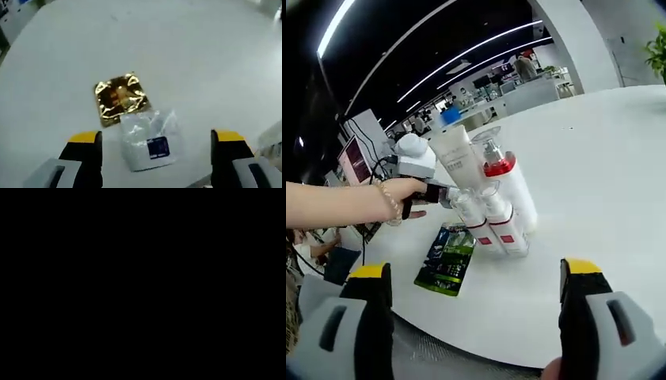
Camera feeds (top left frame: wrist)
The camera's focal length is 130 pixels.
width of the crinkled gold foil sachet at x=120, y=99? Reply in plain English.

Side to side, the width of the crinkled gold foil sachet at x=120, y=99 is about 6.3 centimetres.

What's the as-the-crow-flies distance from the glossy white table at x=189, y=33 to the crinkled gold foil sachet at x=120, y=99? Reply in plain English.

Between the glossy white table at x=189, y=33 and the crinkled gold foil sachet at x=120, y=99, the distance is 19.0 centimetres.

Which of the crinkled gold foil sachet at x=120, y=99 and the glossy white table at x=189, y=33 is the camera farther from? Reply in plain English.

Comparing how far the crinkled gold foil sachet at x=120, y=99 and the glossy white table at x=189, y=33 are from the camera, the farther is the glossy white table.

